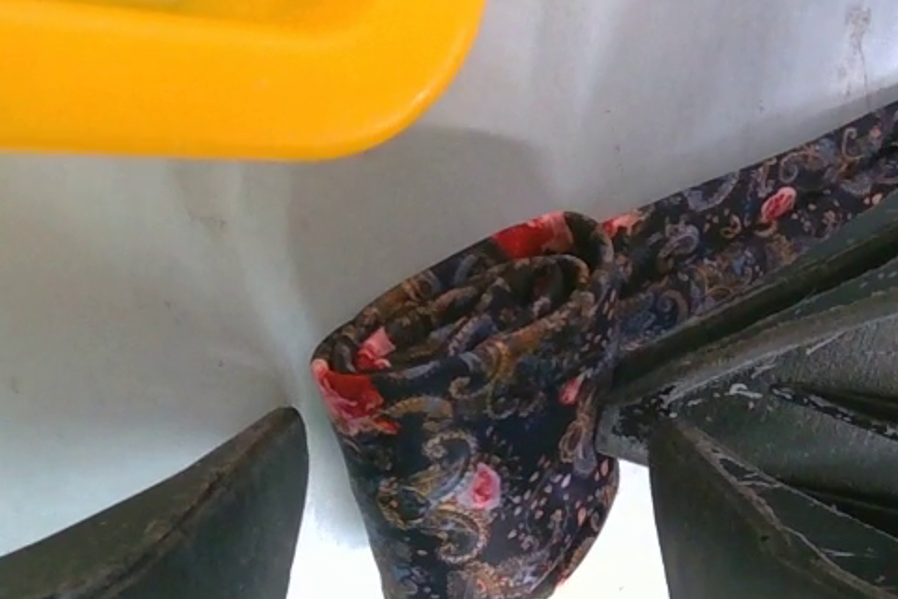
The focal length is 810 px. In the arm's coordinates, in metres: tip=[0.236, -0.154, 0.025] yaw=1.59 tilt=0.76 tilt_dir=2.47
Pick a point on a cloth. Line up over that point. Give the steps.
Cloth: at (461, 373)
Spot straight below the gripper: (467, 434)
Error right in the picture ≈ -0.009 m
Error up in the picture ≈ 0.017 m
Picture right, in the arm's axes = (cos(yaw), sin(yaw)) = (cos(1.59), sin(1.59)) = (-0.019, 1.000)
Picture up, in the arm's axes = (-sin(yaw), cos(yaw)) = (-1.000, -0.019)
Move = error right × picture right + error up × picture up = -0.009 × (-0.019, 1.000) + 0.017 × (-1.000, -0.019) = (-0.017, -0.009) m
Target = tip + move = (0.236, -0.154) + (-0.017, -0.009) = (0.219, -0.163) m
Distance to move = √((-0.017)² + (-0.009)²) = 0.019 m
Lined up to begin with (within 0.02 m)? 0.019 < 0.02, so yes
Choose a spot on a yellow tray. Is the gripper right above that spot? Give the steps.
Yellow tray: at (75, 19)
Spot straight below the gripper: (467, 434)
Error right in the picture ≈ -0.061 m
Error up in the picture ≈ 0.068 m
Picture right, in the arm's axes = (cos(yaw), sin(yaw)) = (cos(1.59), sin(1.59)) = (-0.019, 1.000)
Picture up, in the arm's axes = (-sin(yaw), cos(yaw)) = (-1.000, -0.019)
Move = error right × picture right + error up × picture up = -0.061 × (-0.019, 1.000) + 0.068 × (-1.000, -0.019) = (-0.067, -0.062) m
Target = tip + move = (0.236, -0.154) + (-0.067, -0.062) = (0.169, -0.216) m
Distance to move = √((-0.067)² + (-0.062)²) = 0.091 m
Lined up (within 0.02 m)? 0.091 ≥ 0.02, so no
